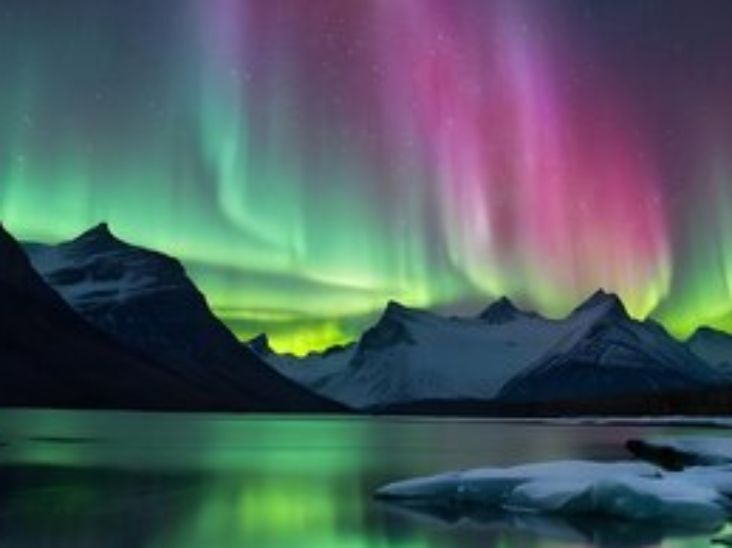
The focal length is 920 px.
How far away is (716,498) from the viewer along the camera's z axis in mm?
32951

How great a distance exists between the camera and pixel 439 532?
29.7m

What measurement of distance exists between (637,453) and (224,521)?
51113 mm

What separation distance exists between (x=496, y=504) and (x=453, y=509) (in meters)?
2.22

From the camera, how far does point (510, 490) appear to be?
125ft

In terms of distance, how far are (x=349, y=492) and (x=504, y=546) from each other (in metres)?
19.5

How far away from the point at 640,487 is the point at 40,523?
69.1 ft

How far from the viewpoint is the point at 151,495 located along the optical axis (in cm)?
4175

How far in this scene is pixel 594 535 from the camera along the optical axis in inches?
1174

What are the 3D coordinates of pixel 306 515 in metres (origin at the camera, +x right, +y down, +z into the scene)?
(-2.29, 9.34, 34.82)

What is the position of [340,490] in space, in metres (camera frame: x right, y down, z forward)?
(-1.34, 11.27, 46.99)

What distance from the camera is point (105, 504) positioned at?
37.2 metres

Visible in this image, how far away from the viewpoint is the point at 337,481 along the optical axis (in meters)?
53.1

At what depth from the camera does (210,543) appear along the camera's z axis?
87.3ft

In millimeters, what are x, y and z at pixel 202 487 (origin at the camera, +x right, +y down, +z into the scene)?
(-8566, 11215, 47247)

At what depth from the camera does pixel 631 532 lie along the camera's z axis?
3054 centimetres
